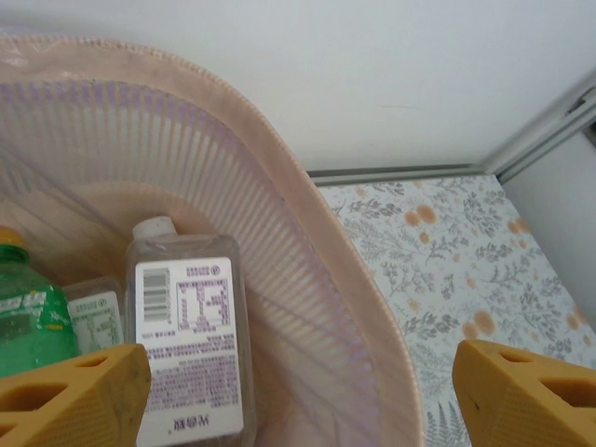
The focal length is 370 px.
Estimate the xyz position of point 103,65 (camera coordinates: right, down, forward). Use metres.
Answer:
(-0.097, -0.081, 0.185)

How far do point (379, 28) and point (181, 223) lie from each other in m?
0.33

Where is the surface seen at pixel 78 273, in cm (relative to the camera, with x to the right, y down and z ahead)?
(-17.0, 3.9, 28.7)

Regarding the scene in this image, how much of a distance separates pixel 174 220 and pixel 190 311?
0.10 metres

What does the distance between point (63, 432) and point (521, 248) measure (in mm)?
818

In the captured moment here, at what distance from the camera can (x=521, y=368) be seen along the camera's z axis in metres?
0.07

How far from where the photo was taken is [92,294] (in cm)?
24.9

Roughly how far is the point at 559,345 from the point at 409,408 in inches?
25.16

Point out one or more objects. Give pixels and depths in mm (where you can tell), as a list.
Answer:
- bin (320,234): 190 mm
- clear labelled bottle (186,336)
- green bottle (28,321): 188 mm

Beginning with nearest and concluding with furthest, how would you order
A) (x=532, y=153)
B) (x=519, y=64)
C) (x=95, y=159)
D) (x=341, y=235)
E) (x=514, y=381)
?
1. (x=514, y=381)
2. (x=341, y=235)
3. (x=95, y=159)
4. (x=519, y=64)
5. (x=532, y=153)

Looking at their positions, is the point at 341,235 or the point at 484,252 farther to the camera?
the point at 484,252

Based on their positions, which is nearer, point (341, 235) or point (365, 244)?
point (341, 235)

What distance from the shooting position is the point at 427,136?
27.01 inches

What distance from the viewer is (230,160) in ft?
0.75

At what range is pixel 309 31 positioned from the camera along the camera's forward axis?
1.308ft

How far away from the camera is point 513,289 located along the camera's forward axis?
65.0 centimetres

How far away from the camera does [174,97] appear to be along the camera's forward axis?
8.15 inches

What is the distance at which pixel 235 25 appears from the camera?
36.3cm
